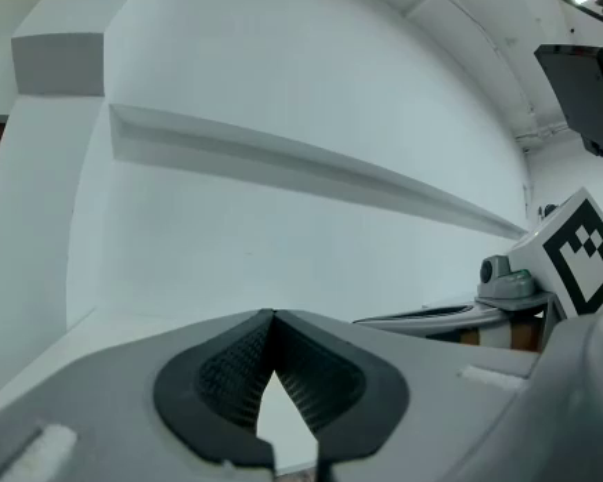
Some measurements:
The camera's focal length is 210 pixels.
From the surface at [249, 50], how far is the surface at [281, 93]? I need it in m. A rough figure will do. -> The surface at [249, 50] and the surface at [281, 93] are 0.23 m apart.
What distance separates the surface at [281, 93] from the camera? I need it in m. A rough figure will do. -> The depth of the surface at [281, 93] is 0.66 m.
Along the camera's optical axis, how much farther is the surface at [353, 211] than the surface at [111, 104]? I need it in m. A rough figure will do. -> The front-to-back separation from the surface at [111, 104] back to the surface at [353, 211] is 0.62 m.
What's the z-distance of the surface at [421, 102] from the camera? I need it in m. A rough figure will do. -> Measured from the camera, the surface at [421, 102] is 1.08 m away.
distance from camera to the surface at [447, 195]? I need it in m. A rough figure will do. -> The surface at [447, 195] is at a depth of 1.22 m.
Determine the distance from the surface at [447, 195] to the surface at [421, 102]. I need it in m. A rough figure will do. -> distance from the surface at [447, 195] to the surface at [421, 102] is roughly 0.61 m
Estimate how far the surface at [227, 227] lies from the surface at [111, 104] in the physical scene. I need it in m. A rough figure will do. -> The direct distance between the surface at [111, 104] and the surface at [227, 227] works out to 0.60 m.
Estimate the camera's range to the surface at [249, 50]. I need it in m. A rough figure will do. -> The depth of the surface at [249, 50] is 0.59 m.
